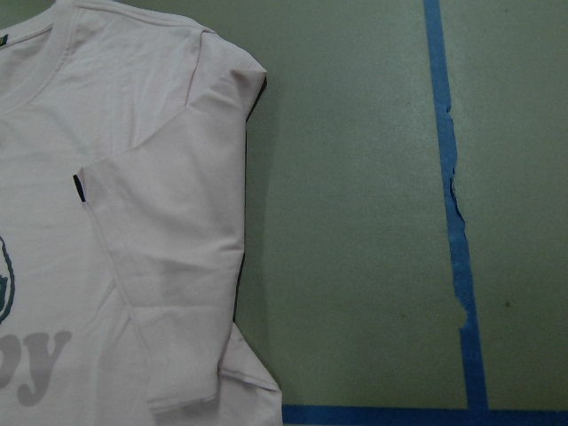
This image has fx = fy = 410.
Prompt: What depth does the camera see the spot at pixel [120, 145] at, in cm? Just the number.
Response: 30

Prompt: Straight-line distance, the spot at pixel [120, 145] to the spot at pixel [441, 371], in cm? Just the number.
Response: 25

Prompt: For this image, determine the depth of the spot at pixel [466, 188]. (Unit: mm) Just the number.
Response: 241

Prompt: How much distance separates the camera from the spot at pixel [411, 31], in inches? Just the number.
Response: 11

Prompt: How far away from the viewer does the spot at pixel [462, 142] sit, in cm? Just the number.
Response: 25

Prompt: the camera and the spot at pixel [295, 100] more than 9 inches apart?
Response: yes

